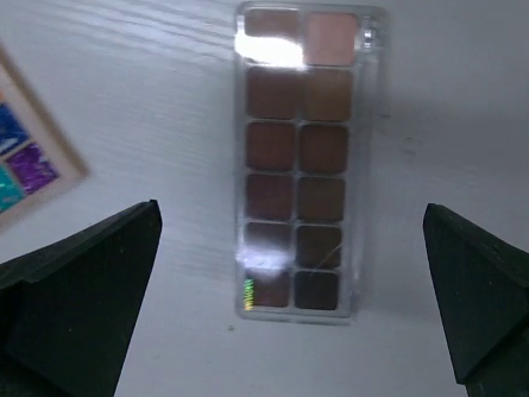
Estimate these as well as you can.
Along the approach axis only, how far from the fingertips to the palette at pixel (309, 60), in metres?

Along where the gripper points, the separation between its tips and the palette at pixel (309, 60) is 0.062 m.

